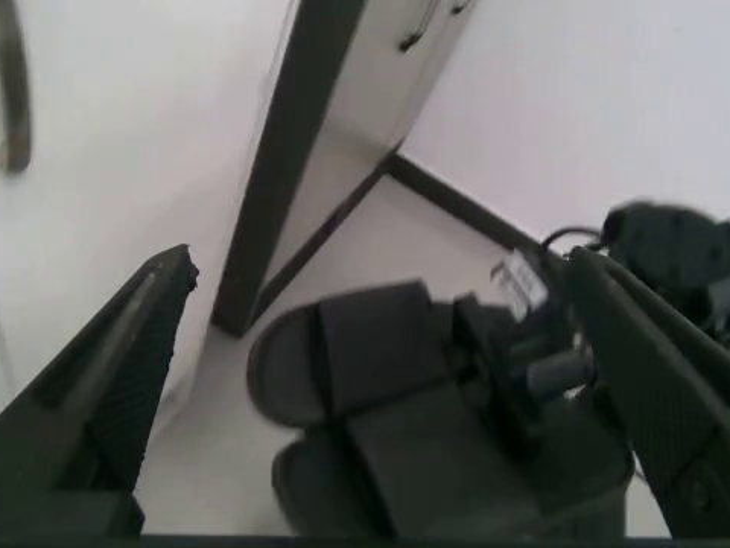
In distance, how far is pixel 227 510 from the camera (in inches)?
30.16

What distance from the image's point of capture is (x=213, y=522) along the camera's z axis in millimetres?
752

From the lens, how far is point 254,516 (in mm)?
779

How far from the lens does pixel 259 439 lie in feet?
2.816

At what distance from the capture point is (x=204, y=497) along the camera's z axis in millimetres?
763

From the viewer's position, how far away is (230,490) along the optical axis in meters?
0.782

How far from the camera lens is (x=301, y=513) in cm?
25.0

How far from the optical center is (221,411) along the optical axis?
84.0cm
